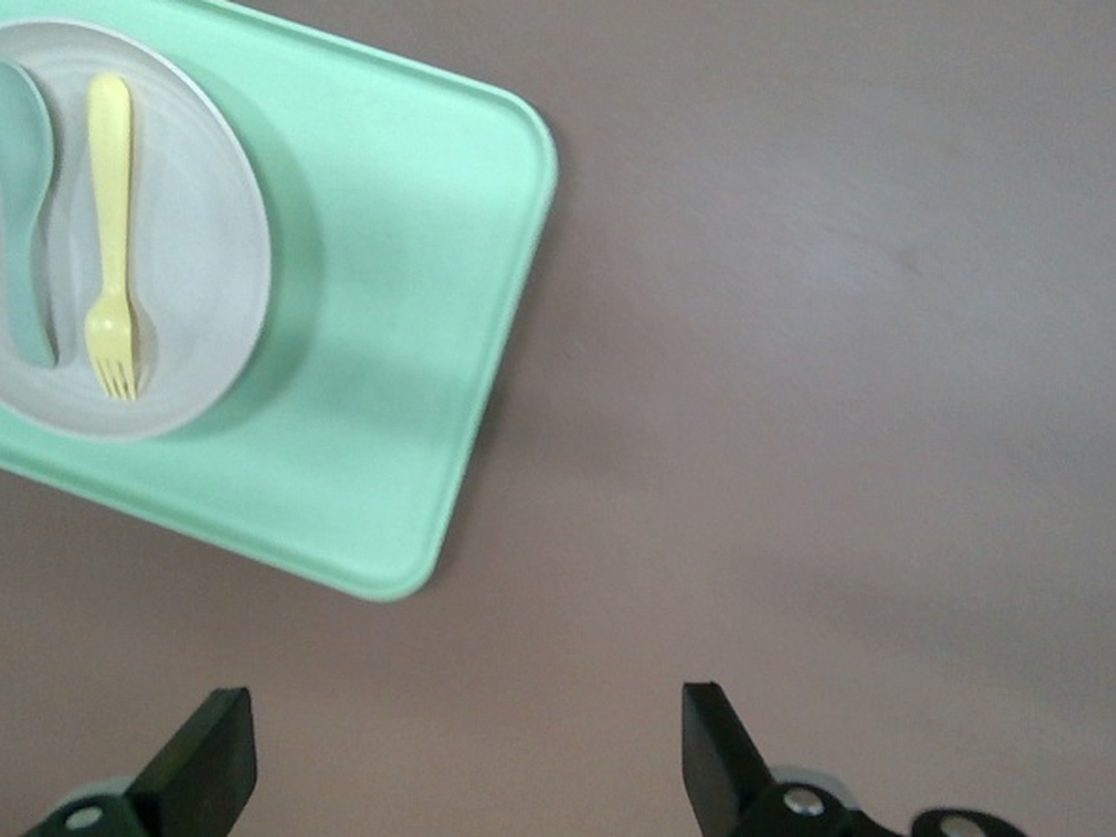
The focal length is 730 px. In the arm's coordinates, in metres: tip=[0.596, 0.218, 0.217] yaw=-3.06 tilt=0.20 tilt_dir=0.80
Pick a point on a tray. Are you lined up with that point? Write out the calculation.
Tray: pixel (406, 174)
Going straight down, the gripper lands at: (555, 447)
Offset right in the image: about -0.070 m
Offset up in the image: about 0.133 m
Image right, in the arm's axes = (cos(yaw), sin(yaw)) = (cos(-3.06), sin(-3.06)) = (-0.997, -0.082)
Image up, in the arm's axes = (-sin(yaw), cos(yaw)) = (0.082, -0.997)
Move = offset right * image right + offset up * image up = -0.070 * (-0.997, -0.082) + 0.133 * (0.082, -0.997) = (0.081, -0.127) m
Target = tip + move = (0.596, 0.218) + (0.081, -0.127) = (0.677, 0.091) m
Distance to move = sqrt(0.081^2 + (-0.127)^2) = 0.151 m
Lined up (within 0.02 m)? 0.151 >= 0.02, so no
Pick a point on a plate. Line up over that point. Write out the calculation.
Plate: pixel (200, 232)
Going straight down, the gripper lands at: (555, 447)
Offset right in the image: about -0.178 m
Offset up in the image: about 0.108 m
Image right, in the arm's axes = (cos(yaw), sin(yaw)) = (cos(-3.06), sin(-3.06)) = (-0.997, -0.082)
Image up, in the arm's axes = (-sin(yaw), cos(yaw)) = (0.082, -0.997)
Move = offset right * image right + offset up * image up = -0.178 * (-0.997, -0.082) + 0.108 * (0.082, -0.997) = (0.186, -0.093) m
Target = tip + move = (0.596, 0.218) + (0.186, -0.093) = (0.782, 0.125) m
Distance to move = sqrt(0.186^2 + (-0.093)^2) = 0.208 m
Already lined up (within 0.02 m)? 0.208 >= 0.02, so no
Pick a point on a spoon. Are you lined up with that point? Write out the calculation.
Spoon: pixel (12, 114)
Going straight down, the gripper lands at: (555, 447)
Offset right in the image: about -0.253 m
Offset up in the image: about 0.162 m
Image right, in the arm's axes = (cos(yaw), sin(yaw)) = (cos(-3.06), sin(-3.06)) = (-0.997, -0.082)
Image up, in the arm's axes = (-sin(yaw), cos(yaw)) = (0.082, -0.997)
Move = offset right * image right + offset up * image up = -0.253 * (-0.997, -0.082) + 0.162 * (0.082, -0.997) = (0.266, -0.141) m
Target = tip + move = (0.596, 0.218) + (0.266, -0.141) = (0.862, 0.077) m
Distance to move = sqrt(0.266^2 + (-0.141)^2) = 0.301 m
Lined up (within 0.02 m)? 0.301 >= 0.02, so no
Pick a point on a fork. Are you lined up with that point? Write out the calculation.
Fork: pixel (108, 100)
Going straight down, the gripper lands at: (555, 447)
Offset right in the image: about -0.207 m
Offset up in the image: about 0.167 m
Image right, in the arm's axes = (cos(yaw), sin(yaw)) = (cos(-3.06), sin(-3.06)) = (-0.997, -0.082)
Image up, in the arm's axes = (-sin(yaw), cos(yaw)) = (0.082, -0.997)
Move = offset right * image right + offset up * image up = -0.207 * (-0.997, -0.082) + 0.167 * (0.082, -0.997) = (0.220, -0.150) m
Target = tip + move = (0.596, 0.218) + (0.220, -0.150) = (0.816, 0.068) m
Distance to move = sqrt(0.220^2 + (-0.150)^2) = 0.266 m
Lined up (within 0.02 m)? 0.266 >= 0.02, so no
